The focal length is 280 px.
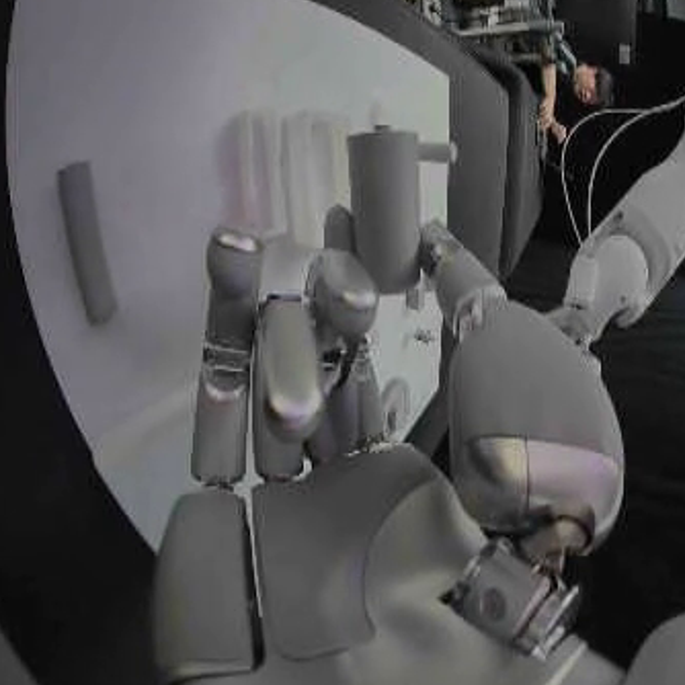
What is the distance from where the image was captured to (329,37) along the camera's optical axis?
14.2 cm

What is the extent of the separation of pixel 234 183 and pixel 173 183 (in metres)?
0.034

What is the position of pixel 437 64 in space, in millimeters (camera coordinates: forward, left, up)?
(236, -103, 258)

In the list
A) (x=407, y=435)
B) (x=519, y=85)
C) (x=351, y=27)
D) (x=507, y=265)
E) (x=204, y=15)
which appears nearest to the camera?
(x=204, y=15)

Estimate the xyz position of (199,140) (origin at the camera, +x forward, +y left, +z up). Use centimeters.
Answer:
(11.6, 7.6, 7.8)

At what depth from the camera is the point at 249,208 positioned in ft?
0.476

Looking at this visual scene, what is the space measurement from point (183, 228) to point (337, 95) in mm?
126

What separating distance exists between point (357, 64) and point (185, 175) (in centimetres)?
14.4

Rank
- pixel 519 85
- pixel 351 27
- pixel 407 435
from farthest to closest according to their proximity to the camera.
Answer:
pixel 519 85
pixel 407 435
pixel 351 27

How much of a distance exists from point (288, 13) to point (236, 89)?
5.7cm

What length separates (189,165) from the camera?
0.116 m

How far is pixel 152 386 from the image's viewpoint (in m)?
0.132

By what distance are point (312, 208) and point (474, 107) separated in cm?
35.7

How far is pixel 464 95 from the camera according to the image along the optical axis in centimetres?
30.0

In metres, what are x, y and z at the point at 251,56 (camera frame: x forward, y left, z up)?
(0.116, 0.058, 0.124)

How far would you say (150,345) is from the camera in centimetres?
12.7

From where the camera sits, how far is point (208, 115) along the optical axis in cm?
11.4

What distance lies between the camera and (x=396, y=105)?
8.00 inches

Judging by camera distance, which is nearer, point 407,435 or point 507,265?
point 407,435

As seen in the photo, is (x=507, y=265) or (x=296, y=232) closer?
(x=296, y=232)

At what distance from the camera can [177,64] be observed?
9.4 centimetres

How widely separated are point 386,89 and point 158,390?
9.59 inches
